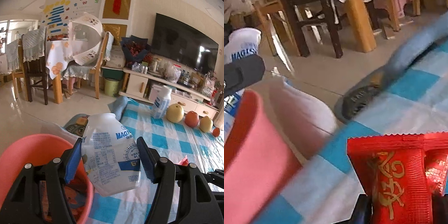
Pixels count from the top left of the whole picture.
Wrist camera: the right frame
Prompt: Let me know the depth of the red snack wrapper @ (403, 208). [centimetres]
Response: About 9.7 cm.

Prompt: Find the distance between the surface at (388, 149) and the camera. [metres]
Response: I'd estimate 0.116 m.

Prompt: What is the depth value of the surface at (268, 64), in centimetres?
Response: Somewhere near 192.8 cm.

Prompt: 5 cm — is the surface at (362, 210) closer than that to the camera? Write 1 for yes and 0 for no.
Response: 0

